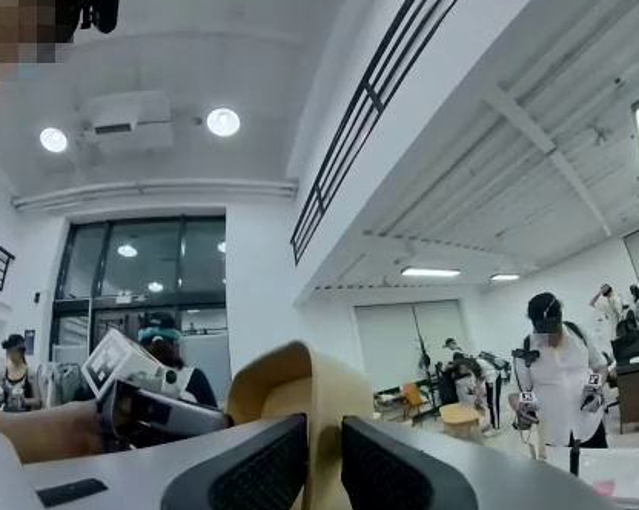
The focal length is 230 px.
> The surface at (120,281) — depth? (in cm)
356
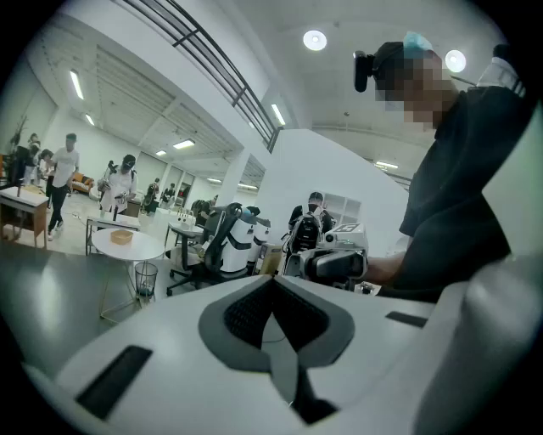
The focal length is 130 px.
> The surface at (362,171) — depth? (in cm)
223
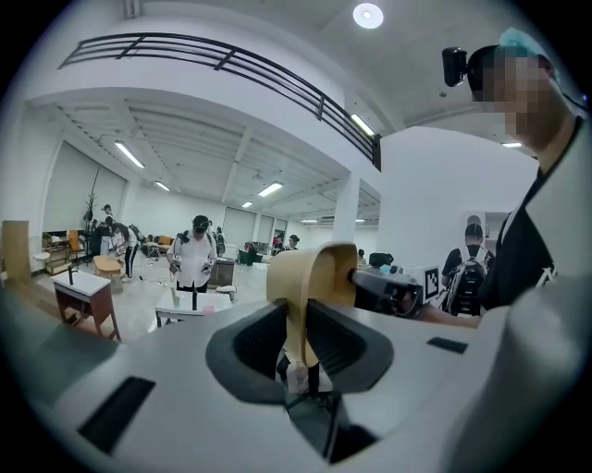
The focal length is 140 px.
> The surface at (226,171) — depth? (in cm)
297
